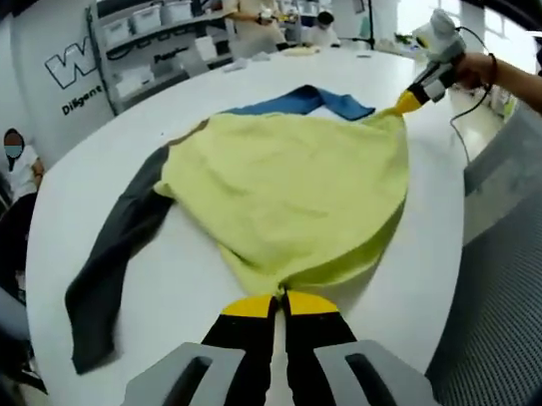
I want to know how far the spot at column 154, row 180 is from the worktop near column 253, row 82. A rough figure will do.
53cm
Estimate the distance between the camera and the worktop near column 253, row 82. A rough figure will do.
65cm
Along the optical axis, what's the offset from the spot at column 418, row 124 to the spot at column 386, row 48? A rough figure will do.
181cm
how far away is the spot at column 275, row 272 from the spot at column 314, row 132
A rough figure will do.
24cm
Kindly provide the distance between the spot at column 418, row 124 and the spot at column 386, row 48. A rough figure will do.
310cm
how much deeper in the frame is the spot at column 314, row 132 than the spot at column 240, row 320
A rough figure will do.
24cm
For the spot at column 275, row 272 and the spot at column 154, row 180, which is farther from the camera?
the spot at column 154, row 180
